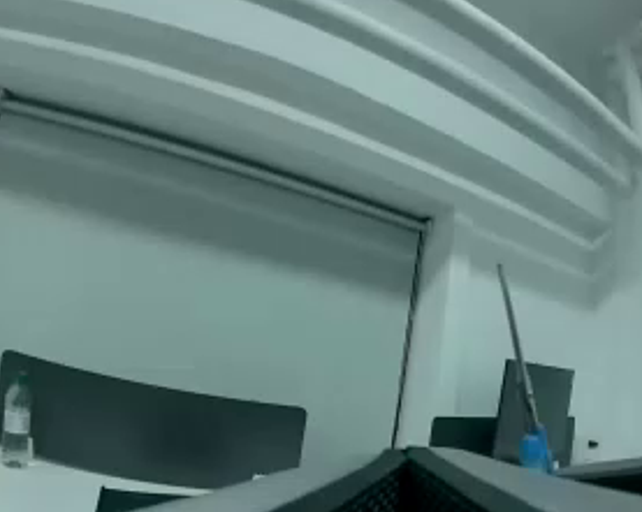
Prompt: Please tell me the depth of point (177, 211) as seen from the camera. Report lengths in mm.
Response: I'd estimate 1249 millimetres.

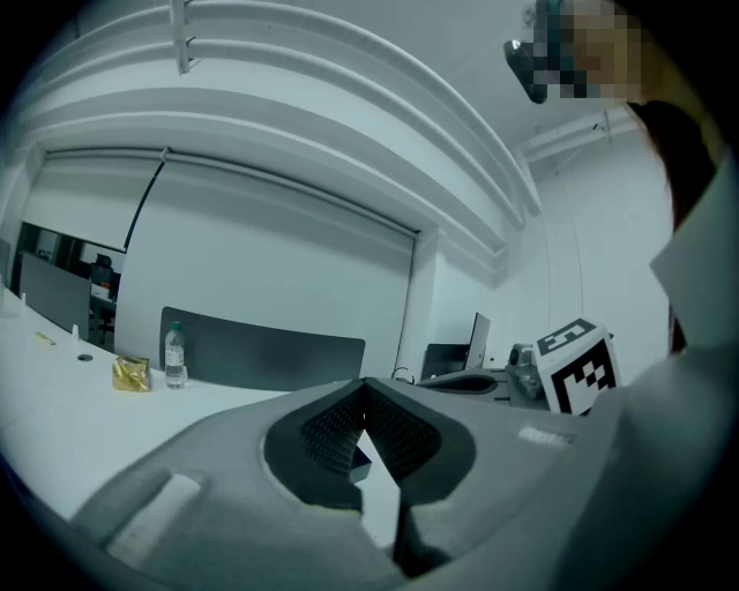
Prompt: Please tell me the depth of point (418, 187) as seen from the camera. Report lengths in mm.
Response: I'd estimate 1089 millimetres.

